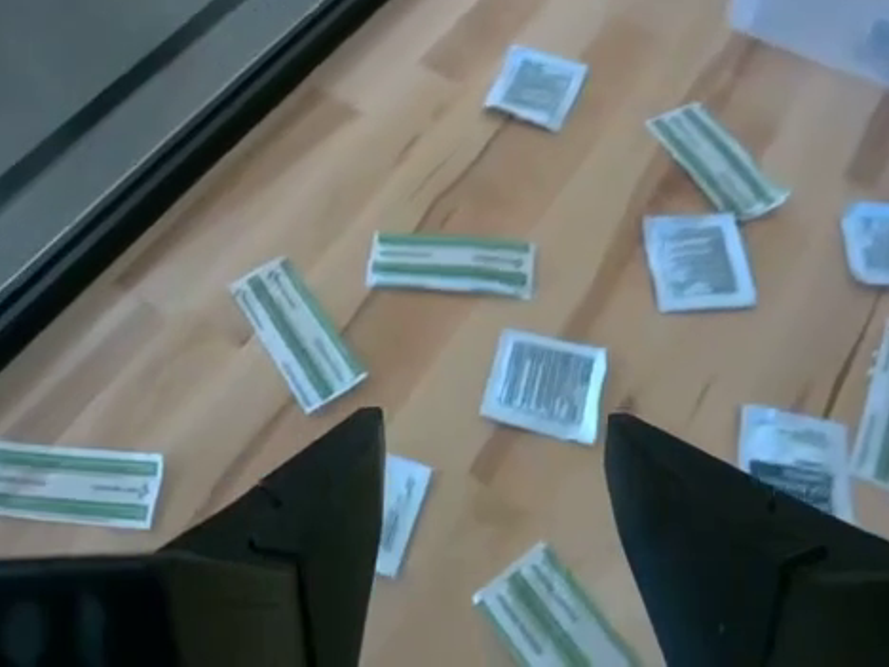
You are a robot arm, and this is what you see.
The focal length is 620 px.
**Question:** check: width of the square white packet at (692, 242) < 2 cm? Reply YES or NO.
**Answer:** NO.

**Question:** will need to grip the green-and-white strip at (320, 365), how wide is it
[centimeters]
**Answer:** 3.4 cm.

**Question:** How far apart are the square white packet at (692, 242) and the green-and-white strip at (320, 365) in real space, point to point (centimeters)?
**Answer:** 21.1 cm.

